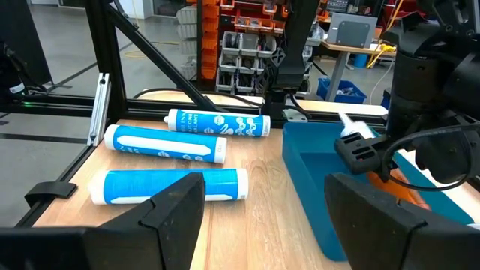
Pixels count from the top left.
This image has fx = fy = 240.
(1) If you cut the picture in two and binned the half without the blue-and-white tube at column 136, row 139, which half, left or right, did you bin?
Solution: right
(2) If we cropped this photo down to only its left half, would the blue-and-white tube at column 136, row 139 still be in it?
Solution: yes
